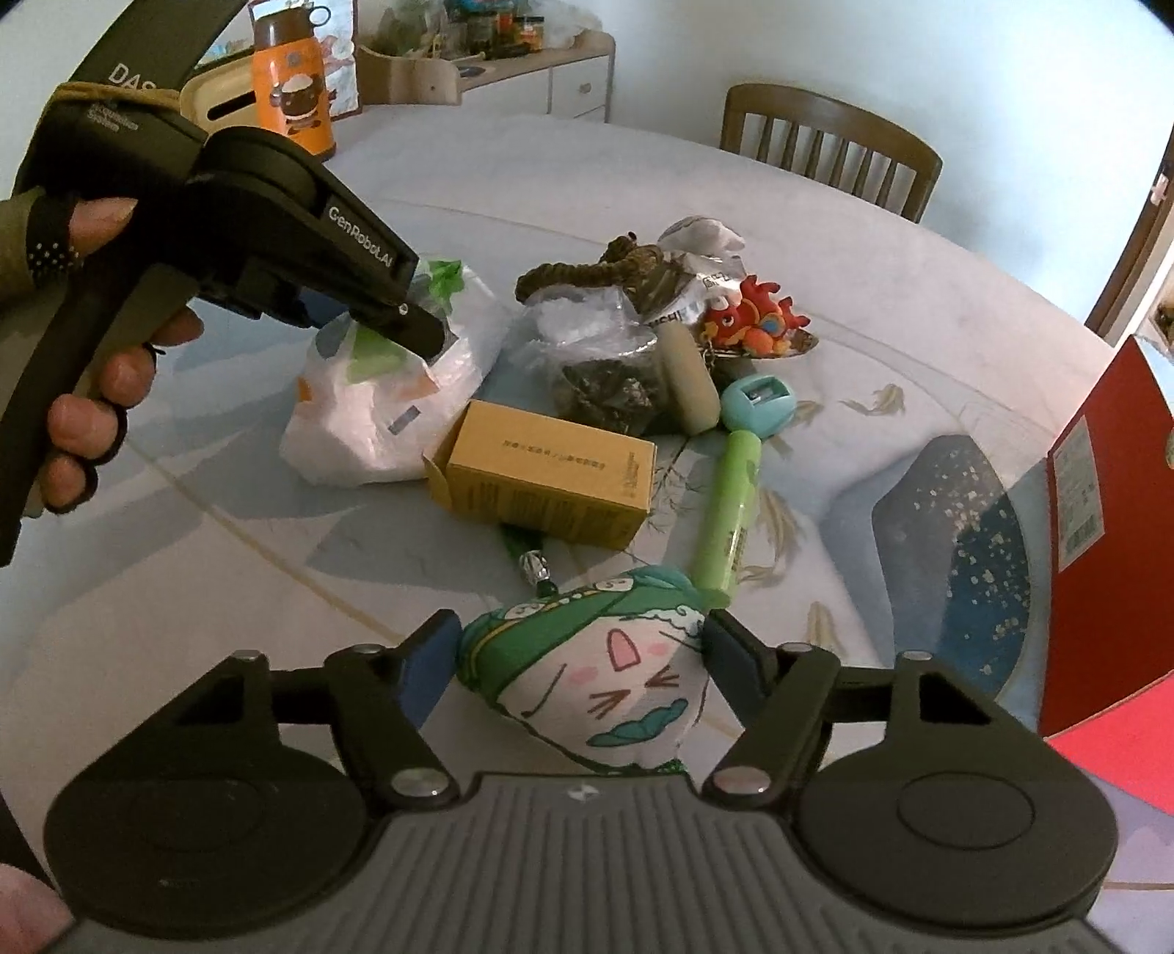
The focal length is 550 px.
what is distance of the soft plush toy at (601,667) to the camera
(Unit: cm) Roughly is fine. Answer: 12
What gripper opening do I need for the green tube-like toy at (731,511)? (Unit: cm) Roughly is fine. Answer: 2
How far is the green tube-like toy at (731,511) from me, looking through this camera? (Unit: cm) Roughly is fine. Answer: 20
What's the straight distance from the soft plush toy at (601,667) over to the green tube-like toy at (731,511)? (Unit: cm) Roughly is fine. Answer: 10
